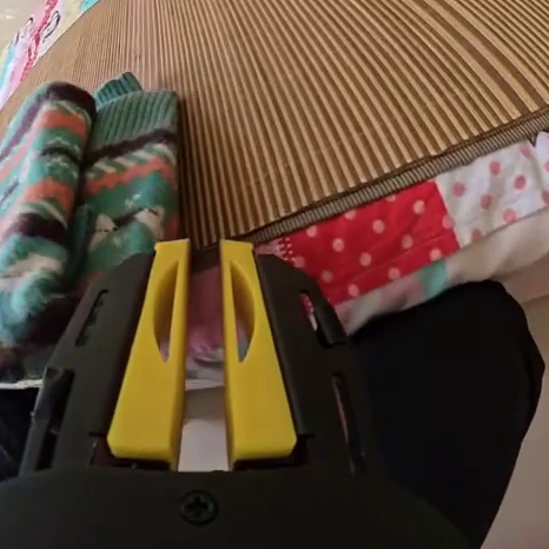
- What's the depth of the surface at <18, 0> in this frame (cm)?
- ~94.7 centimetres
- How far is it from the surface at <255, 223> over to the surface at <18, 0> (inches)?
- ~76.9 inches
